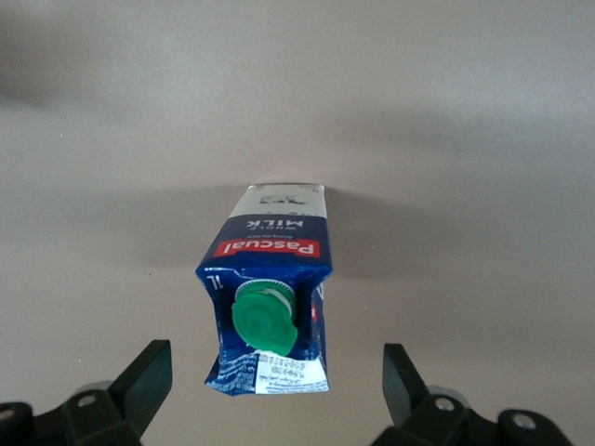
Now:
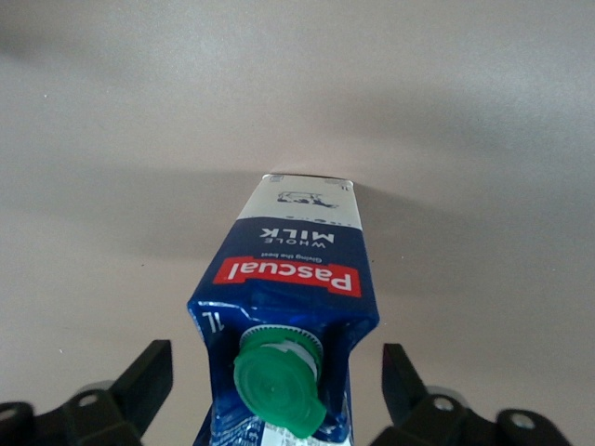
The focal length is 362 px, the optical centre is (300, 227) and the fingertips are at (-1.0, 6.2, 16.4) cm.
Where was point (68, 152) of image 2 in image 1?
[81, 181]
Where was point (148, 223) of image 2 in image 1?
[152, 236]
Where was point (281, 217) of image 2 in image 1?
[262, 213]
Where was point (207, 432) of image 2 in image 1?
[217, 366]
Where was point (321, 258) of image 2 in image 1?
[292, 236]
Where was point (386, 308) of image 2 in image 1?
[362, 292]
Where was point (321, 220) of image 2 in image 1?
[293, 213]
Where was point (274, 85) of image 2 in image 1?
[252, 112]
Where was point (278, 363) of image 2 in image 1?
[263, 302]
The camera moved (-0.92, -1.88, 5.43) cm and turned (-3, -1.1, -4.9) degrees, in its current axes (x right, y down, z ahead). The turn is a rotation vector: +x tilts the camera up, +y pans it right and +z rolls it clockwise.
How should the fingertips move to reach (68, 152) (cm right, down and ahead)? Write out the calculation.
Match in image 1: (81, 181)
Lens distortion: small
Corrected for the turn = (81, 181) rotated by (3, 1.1, 4.9) degrees = (94, 144)
Shift in x = 94 - 68 = 26 px
Pixels from centre = 94 - 300 = -206 px
Depth = (focal length × move right - pixels from centre × move ahead) / shift = (362 × (-0.92) - (-206) × 5.43) / 26 = (-333.04 - (-1118.58)) / 26 = 785.54 / 26 = 30.2 cm
Right of the camera ≈ -19.6 cm
Down from the camera ≈ -6.3 cm
From the fingertips = (right, down, depth) - fingertips = (-19.6, -6.3, 30.2) - (-1.0, 6.2, 16.4) = (-18.6, -12.5, 13.8) cm
Between the fingers? no
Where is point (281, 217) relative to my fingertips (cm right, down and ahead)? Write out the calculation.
Match in image 1: (262, 213)
Lens distortion: small
Corrected for the turn = (262, 213) rotated by (3, 1.1, 4.9) degrees = (271, 191)
Shift in y = 191 - 217 = -26 px
Pixels from centre = 191 - 227 = -36 px
Depth = (focal length × move down - pixels from centre × move ahead) / shift = (362 × (-1.88) - (-36) × 5.43) / (-26) = (-680.56 - (-195.48)) / (-26) = -485.08 / (-26) = 18.7 cm
Right of the camera = (x - centre x) × depth / focal length = (281 - 300) × 18.7 / 362 = -1.0 cm
Down from the camera = (y - centre y) × depth / focal length = (217 - 227) × 18.7 / 362 = -0.5 cm
From the fingertips = (right, down, depth) - fingertips = (-1.0, -0.5, 18.7) - (-1.0, 6.2, 16.4) = (0.0, -6.7, 2.3) cm
Between the fingers? no
